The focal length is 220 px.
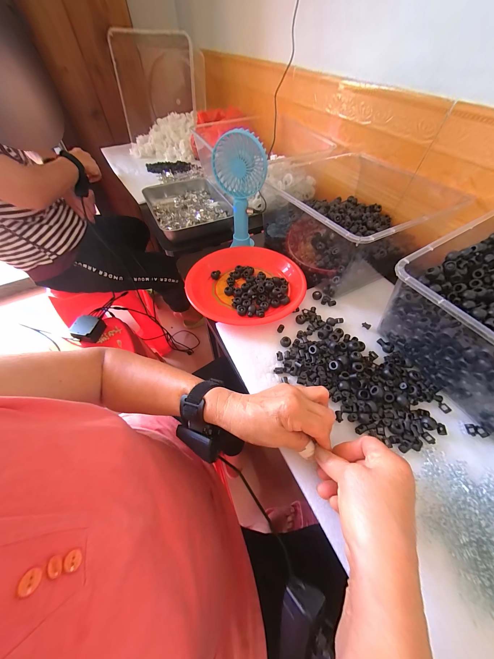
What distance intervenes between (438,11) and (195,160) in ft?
2.27

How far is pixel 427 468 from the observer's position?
27.0cm

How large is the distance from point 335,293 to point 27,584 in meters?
0.48

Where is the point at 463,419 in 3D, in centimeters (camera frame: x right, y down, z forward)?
(29.5, 12.2, 30.4)

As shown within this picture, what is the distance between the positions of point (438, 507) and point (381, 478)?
0.432 feet

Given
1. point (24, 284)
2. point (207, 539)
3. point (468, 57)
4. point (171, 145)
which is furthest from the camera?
point (24, 284)

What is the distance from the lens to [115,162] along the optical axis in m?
0.83

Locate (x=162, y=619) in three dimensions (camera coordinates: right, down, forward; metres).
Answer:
(-0.066, 0.228, 0.175)

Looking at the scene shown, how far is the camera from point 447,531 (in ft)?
0.77

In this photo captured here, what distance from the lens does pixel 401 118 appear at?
440 millimetres

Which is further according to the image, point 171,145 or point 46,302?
point 46,302

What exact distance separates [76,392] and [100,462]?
0.10 meters

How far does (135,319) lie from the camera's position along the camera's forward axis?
3.193 ft

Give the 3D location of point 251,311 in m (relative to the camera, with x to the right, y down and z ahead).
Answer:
(0.008, -0.032, 0.403)

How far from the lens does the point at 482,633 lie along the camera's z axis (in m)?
0.20

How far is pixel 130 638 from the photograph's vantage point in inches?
6.06

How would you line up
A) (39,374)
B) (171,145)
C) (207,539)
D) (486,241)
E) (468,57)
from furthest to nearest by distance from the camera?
(171,145) → (468,57) → (486,241) → (207,539) → (39,374)

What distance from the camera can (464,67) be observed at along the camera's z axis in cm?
45.1

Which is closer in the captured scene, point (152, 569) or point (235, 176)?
point (152, 569)

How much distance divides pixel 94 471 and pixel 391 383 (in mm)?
377

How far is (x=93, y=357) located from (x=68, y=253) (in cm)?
57.3

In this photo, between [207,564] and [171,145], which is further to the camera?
[171,145]

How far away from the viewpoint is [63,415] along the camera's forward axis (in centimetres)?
22.6
